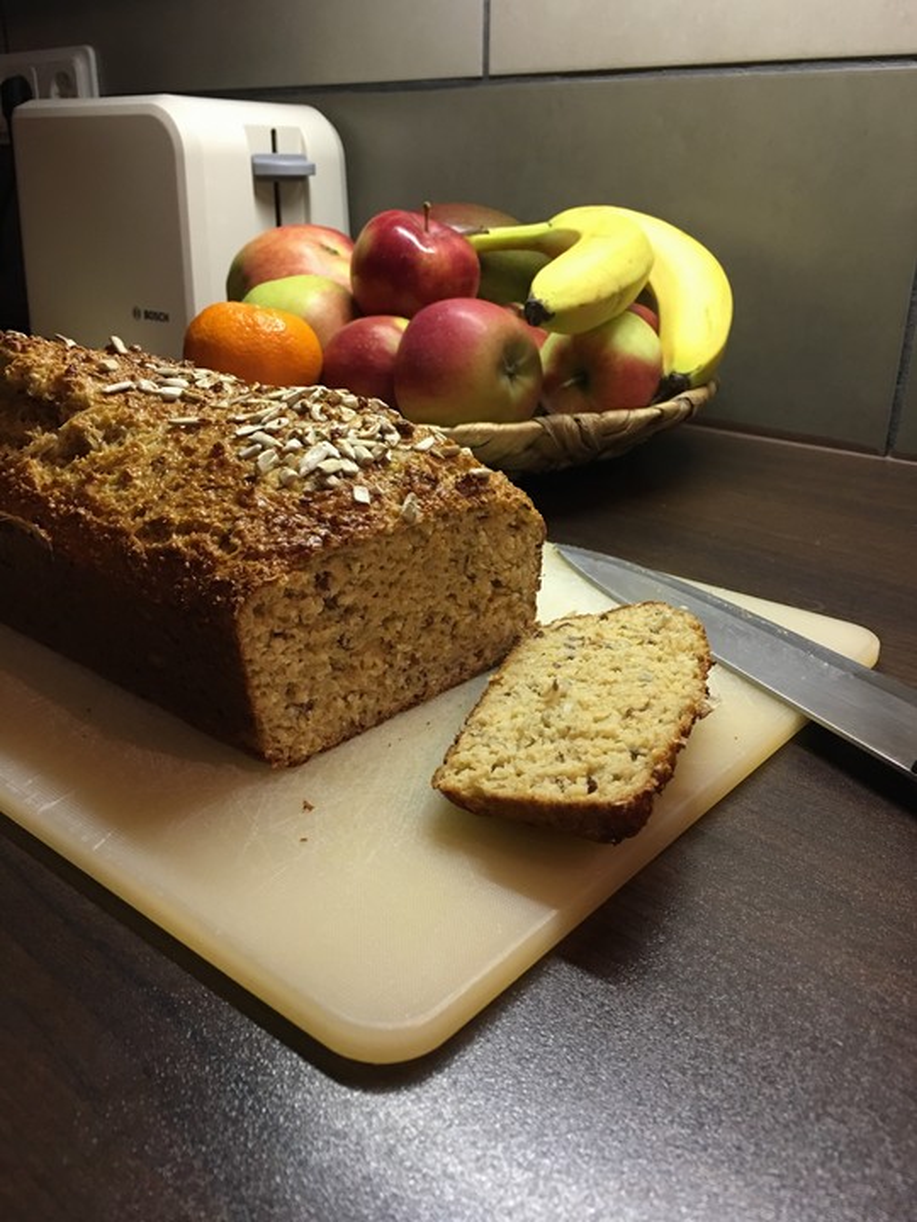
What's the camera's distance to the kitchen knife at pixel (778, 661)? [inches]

25.0

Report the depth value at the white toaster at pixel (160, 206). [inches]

38.7

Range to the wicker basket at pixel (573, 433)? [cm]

78.0

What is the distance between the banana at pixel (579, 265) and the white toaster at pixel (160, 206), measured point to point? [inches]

12.6

